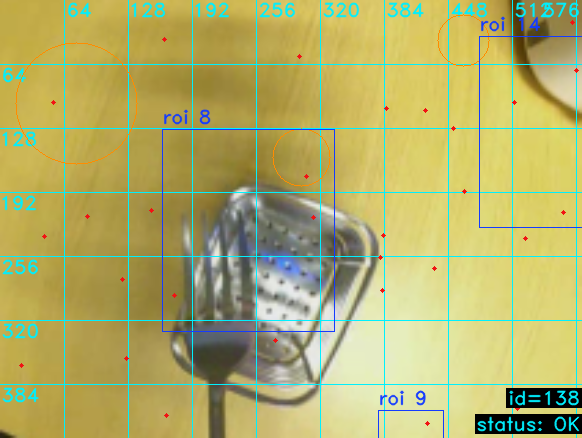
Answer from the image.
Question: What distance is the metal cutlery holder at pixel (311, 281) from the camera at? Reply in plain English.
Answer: Roughly 288 millimetres.

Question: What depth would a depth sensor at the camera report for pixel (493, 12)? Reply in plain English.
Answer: Close to 324 millimetres.

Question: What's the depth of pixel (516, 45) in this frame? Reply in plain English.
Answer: Close to 320 millimetres.

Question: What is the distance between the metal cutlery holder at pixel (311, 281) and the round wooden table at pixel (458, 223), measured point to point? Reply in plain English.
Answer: 115 millimetres or so.

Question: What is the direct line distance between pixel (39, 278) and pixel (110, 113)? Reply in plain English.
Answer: roughly 152 millimetres

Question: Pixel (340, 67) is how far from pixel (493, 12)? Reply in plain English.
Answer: Somewhere around 167 millimetres.

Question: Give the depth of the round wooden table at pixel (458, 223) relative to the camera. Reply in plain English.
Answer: Its depth is about 301 millimetres.

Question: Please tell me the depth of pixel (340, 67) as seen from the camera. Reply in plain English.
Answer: Roughly 313 millimetres.

